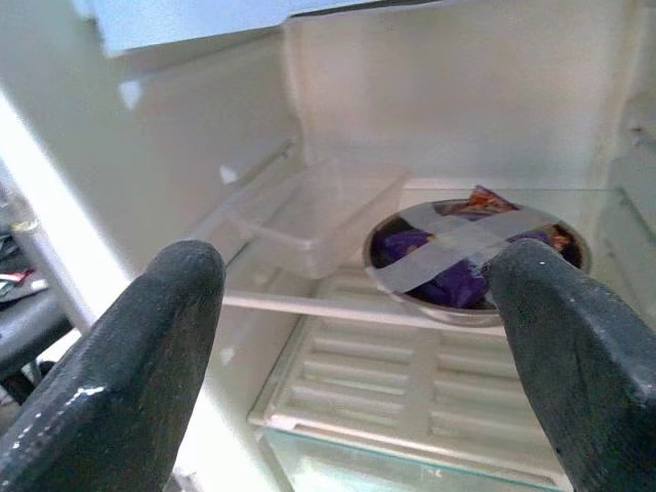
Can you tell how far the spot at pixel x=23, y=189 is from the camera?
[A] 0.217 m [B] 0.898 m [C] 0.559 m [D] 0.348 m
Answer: A
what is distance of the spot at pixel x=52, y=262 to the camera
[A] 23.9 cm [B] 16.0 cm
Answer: A
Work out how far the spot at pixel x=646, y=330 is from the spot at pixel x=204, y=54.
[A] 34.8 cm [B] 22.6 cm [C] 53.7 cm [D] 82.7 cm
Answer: A
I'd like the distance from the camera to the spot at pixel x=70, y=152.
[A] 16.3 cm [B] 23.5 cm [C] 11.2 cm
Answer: B
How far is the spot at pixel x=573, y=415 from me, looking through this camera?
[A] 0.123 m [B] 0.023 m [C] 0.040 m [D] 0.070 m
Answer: D
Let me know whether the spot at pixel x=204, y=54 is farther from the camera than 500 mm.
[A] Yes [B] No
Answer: B
